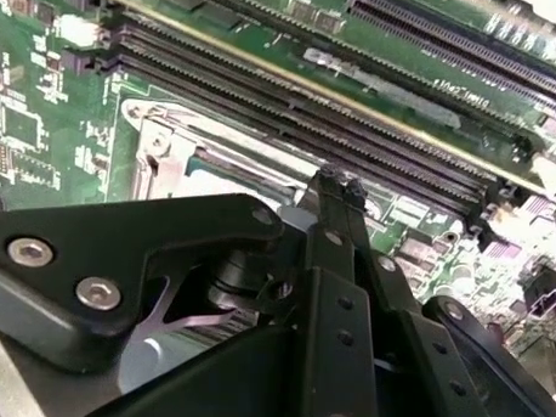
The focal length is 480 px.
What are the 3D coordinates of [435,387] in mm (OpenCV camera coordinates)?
(26, 30, 78)

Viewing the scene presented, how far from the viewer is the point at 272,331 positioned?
0.275ft

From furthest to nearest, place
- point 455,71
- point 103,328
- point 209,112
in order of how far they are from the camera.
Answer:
point 209,112 > point 455,71 > point 103,328

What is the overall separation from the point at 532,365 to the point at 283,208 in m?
0.14

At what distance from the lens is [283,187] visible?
7.01 inches

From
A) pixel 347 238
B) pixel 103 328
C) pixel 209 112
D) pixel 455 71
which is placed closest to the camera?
pixel 103 328

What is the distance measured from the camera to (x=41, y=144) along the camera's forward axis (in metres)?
0.20

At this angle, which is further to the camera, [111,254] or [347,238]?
[347,238]

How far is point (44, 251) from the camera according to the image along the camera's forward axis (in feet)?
0.24

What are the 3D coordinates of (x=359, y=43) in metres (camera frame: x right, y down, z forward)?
(0.025, -0.050, 0.148)

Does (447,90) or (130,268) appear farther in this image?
(447,90)

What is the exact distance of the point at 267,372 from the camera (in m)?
0.07

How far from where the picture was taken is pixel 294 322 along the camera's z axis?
0.09m

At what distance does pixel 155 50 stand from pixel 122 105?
0.03 metres

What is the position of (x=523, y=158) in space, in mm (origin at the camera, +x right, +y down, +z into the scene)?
(71, -14, 137)

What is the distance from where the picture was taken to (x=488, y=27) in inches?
5.34

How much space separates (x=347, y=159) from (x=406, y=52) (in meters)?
0.04

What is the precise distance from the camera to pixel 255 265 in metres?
0.11

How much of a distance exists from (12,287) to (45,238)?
1.2cm

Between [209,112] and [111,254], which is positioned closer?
[111,254]

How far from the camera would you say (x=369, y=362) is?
77 mm

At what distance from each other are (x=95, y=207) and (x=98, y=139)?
0.366 ft

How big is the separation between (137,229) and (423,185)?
10.7 centimetres
